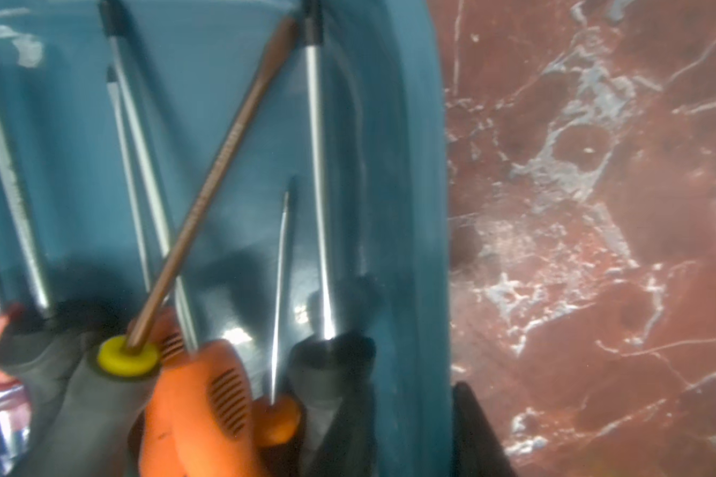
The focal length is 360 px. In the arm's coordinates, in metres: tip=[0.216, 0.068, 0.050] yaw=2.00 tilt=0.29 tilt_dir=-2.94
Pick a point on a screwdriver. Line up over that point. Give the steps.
Screwdriver: at (2, 399)
Spot straight below the gripper: (401, 315)
Gap right in the image ≈ -0.119 m
Gap up in the image ≈ -0.008 m
Image right, in the arm's axes = (cos(yaw), sin(yaw)) = (cos(2.00), sin(2.00)) = (-0.416, 0.909)
Image up, in the arm's axes = (-sin(yaw), cos(yaw)) = (-0.909, -0.416)
Move = gap right * image right + gap up * image up = -0.119 * (-0.416, 0.909) + (-0.008) * (-0.909, -0.416) = (0.057, -0.105) m
Goal = tip + move = (0.216, 0.068) + (0.057, -0.105) = (0.273, -0.037) m
Length of the move = sqrt(0.057^2 + (-0.105)^2) = 0.119 m
Already lined up (within 0.02 m)? 0.119 >= 0.02, so no
